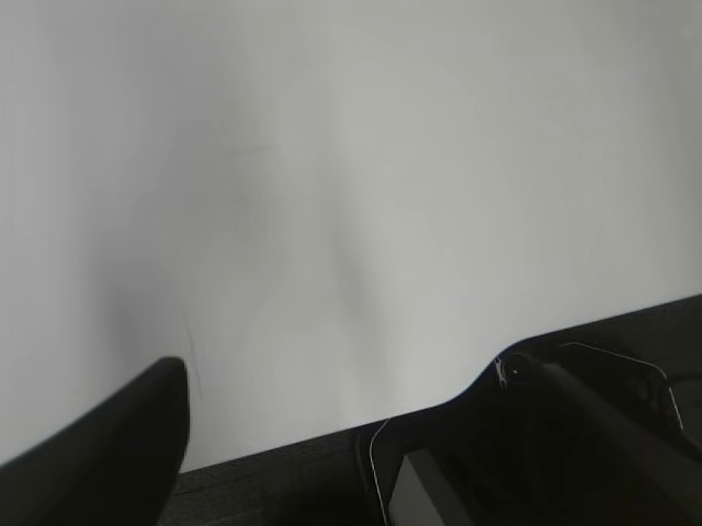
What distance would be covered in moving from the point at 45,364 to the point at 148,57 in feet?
0.64

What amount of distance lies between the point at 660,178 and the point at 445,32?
16.0cm

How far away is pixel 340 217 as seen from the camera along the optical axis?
1.069ft

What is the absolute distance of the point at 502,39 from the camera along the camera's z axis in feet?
1.14

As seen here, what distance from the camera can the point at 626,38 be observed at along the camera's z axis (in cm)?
34.6

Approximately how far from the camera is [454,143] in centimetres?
33.4

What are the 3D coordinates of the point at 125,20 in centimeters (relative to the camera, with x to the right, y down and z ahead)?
(-14.3, -14.3, 34.6)

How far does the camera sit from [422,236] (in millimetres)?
324

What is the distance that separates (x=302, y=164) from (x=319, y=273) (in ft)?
0.22

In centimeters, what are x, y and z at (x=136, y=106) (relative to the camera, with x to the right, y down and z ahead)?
(-13.3, -8.6, 33.7)

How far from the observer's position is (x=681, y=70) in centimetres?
34.3

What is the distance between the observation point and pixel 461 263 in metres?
0.32

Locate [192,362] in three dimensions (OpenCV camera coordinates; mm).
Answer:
(-91, 67, 311)

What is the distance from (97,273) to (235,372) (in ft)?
0.33

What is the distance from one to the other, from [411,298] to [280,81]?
158 mm

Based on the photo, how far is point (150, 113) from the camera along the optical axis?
0.34 m

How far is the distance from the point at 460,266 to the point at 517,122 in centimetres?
9.8

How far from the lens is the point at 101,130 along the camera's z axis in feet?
1.10
